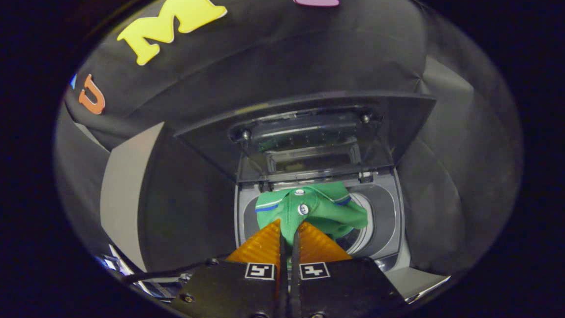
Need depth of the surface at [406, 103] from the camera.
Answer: 13.3 cm
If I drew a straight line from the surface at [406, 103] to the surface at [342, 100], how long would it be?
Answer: 8.6 cm
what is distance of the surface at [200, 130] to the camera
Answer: 18.3 cm
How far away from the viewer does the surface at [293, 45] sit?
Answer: 38.8 cm
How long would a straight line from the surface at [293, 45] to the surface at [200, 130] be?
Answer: 45.7 cm
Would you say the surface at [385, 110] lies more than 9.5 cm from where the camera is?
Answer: Yes
